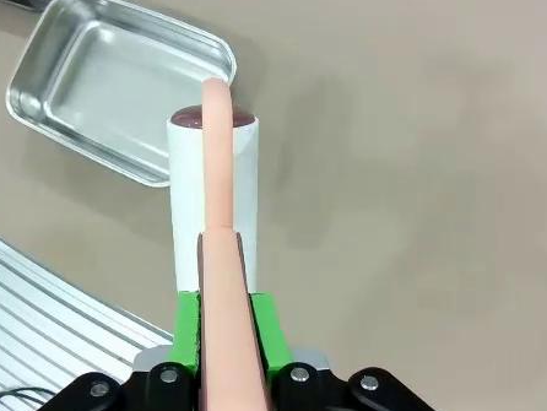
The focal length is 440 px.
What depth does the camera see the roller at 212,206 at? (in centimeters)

16.9

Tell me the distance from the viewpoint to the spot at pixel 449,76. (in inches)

14.7

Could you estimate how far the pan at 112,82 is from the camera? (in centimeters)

37.9

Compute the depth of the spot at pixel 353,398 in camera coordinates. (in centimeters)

9.8

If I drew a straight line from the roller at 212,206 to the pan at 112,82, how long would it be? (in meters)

0.269

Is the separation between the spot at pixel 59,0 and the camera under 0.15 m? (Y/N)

N

